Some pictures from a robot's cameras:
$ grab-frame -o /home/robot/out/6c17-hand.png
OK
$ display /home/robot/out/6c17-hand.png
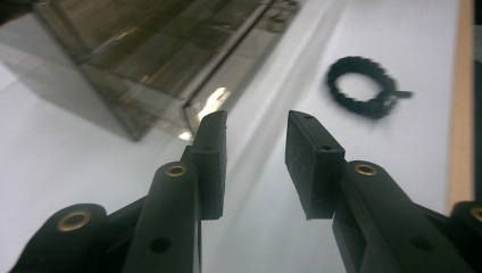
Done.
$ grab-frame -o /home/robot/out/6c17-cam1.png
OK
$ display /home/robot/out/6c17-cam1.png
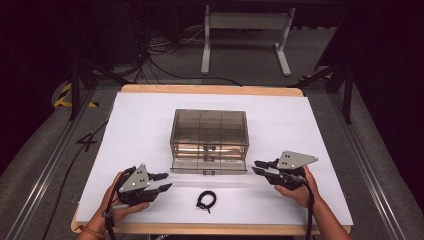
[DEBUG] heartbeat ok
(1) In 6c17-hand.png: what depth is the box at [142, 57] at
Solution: 0.164m
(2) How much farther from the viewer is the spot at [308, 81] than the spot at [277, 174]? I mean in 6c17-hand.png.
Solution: 0.049m
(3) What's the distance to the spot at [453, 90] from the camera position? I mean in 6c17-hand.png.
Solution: 0.189m
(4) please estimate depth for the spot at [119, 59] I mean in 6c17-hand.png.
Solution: 0.149m
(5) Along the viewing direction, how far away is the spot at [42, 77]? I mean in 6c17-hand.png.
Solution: 0.174m
